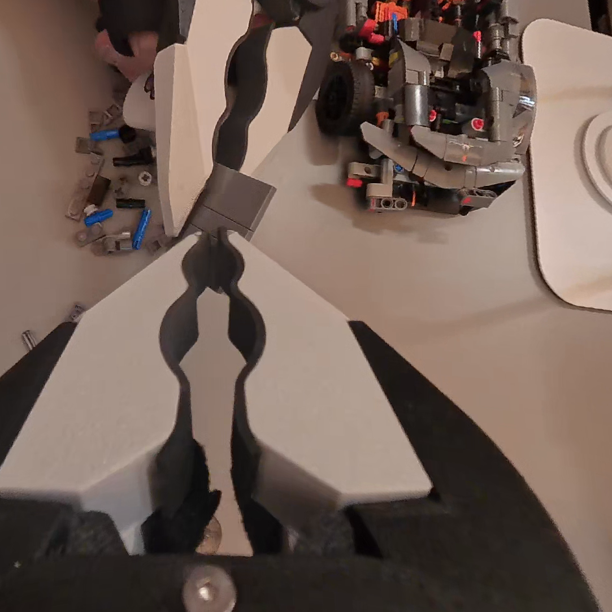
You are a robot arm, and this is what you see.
> which one closer to camera, the spot at pixel (386, 537) or the spot at pixel (542, 230)?
The spot at pixel (386, 537), I think.
> Which sits further from the lens, the spot at pixel (32, 267) or the spot at pixel (497, 300)?
That's the spot at pixel (497, 300).
> Give me the range from the camera to the spot at pixel (553, 228). Measure in mm.
Approximately 354 mm.
> how far is it the spot at pixel (32, 267) to the spot at pixel (155, 373)
Measure in mm.
That's roughly 181 mm.
> Where along the depth axis is the spot at pixel (66, 233), counting from the camera, in mm?
Approximately 223 mm.
> How far away from the viewer does the spot at pixel (155, 373) sit, in mm?
79 mm or so.
